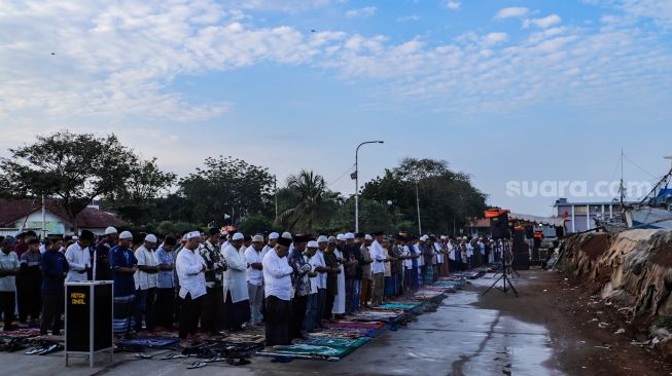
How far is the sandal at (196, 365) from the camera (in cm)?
865.6
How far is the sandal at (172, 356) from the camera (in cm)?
920.7
